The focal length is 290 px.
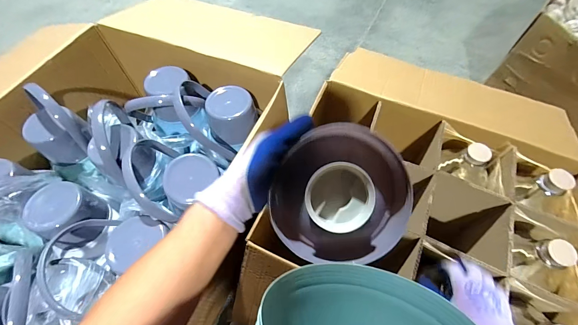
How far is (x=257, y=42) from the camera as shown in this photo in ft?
2.575

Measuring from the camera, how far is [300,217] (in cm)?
35.4

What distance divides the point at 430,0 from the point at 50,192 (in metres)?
1.850

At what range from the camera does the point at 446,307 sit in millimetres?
227

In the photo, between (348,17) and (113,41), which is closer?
(113,41)

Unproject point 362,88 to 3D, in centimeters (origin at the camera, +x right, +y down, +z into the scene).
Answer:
(17.7, -17.7, 69.7)

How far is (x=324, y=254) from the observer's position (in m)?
0.360

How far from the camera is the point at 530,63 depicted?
0.967m

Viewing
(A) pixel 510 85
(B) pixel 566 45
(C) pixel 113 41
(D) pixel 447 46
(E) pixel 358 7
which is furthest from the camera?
(E) pixel 358 7

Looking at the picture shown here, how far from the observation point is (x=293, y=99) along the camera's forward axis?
1140 millimetres

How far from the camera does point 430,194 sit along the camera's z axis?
0.567 meters

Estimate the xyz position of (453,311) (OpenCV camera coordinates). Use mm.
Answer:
(126, 114, 222)

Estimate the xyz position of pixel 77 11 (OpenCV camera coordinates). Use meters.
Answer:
(-1.041, -0.747, 1.432)

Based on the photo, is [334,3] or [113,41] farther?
[334,3]

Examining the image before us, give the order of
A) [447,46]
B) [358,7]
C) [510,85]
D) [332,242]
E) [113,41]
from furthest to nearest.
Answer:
[358,7], [447,46], [510,85], [113,41], [332,242]

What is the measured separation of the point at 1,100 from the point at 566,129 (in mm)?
1217

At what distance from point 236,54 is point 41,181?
51.1cm

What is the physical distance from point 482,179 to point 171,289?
2.168 ft

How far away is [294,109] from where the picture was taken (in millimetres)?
1141

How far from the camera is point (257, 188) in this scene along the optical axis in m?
0.317

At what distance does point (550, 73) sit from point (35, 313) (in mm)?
1396

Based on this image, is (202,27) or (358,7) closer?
(202,27)

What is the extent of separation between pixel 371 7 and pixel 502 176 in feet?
3.965
